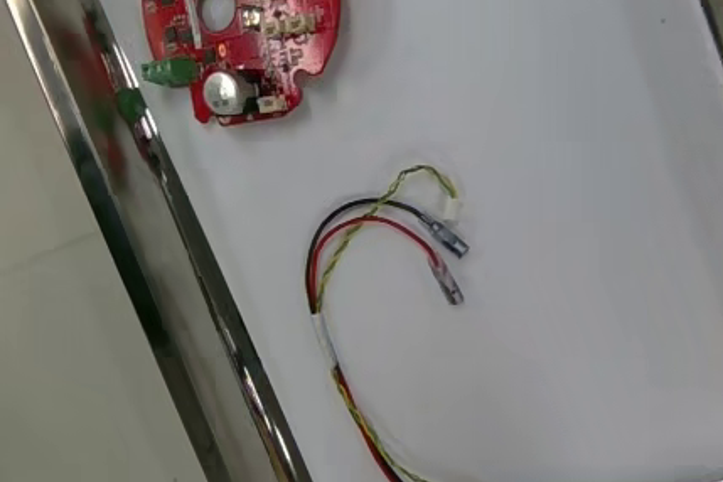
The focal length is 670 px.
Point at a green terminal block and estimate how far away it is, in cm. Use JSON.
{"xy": [164, 71], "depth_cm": 25.9}
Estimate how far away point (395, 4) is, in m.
0.25
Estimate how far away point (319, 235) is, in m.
0.27
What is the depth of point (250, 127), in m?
0.27
